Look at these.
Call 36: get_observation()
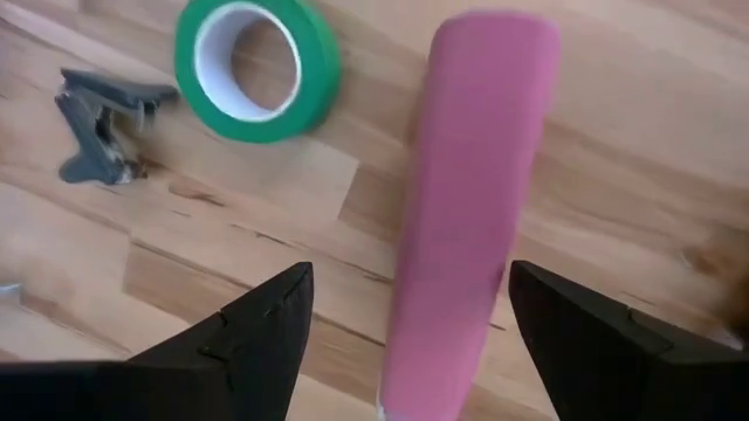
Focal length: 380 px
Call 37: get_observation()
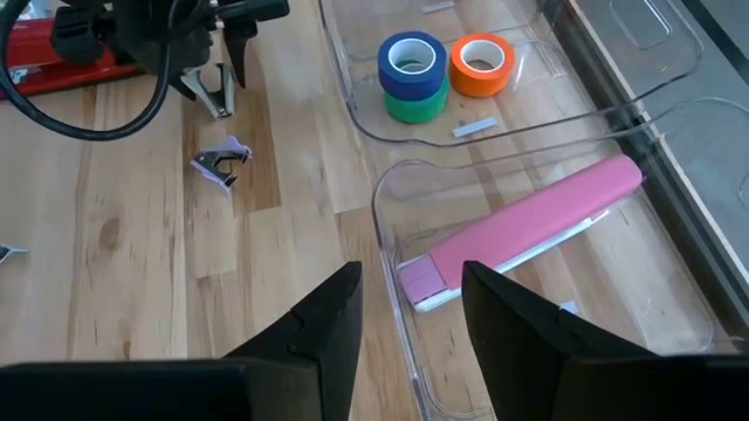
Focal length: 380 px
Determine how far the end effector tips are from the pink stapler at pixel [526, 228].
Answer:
6.5 in.
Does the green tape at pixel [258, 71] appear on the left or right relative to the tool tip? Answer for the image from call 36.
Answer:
Left.
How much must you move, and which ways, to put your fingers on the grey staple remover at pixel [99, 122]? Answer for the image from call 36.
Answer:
5.6 in left; 1.3 in up; 3.3 in forward.
